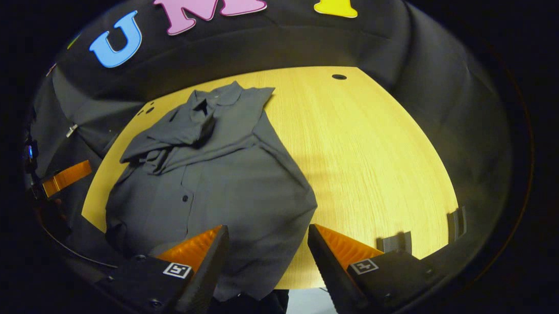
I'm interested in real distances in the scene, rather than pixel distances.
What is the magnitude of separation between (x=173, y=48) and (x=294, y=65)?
1.641ft

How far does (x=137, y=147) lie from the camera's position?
0.275 metres

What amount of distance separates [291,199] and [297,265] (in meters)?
0.108

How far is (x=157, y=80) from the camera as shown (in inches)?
20.97

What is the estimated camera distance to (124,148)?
1.458 feet

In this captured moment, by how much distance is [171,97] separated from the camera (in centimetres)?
62.4

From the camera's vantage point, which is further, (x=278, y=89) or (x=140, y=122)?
(x=140, y=122)

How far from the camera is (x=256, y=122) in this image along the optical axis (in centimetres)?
34.4

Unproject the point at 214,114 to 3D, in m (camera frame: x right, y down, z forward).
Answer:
(-0.186, -0.143, 0.439)

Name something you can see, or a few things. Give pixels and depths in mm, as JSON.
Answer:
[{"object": "yellow table", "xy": [374, 145], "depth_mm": 283}, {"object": "grey shirt", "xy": [221, 175], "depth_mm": 270}]

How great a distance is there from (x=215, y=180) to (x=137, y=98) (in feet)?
2.803

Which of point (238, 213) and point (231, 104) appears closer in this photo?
point (238, 213)

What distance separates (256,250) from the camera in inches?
7.18

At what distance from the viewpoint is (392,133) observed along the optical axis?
0.967ft

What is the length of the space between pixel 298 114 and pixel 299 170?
0.182 meters

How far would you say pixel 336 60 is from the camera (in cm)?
54.6

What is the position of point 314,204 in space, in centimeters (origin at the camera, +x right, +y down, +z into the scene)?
(5.2, 7.6, 22.0)

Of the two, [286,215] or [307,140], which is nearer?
[286,215]
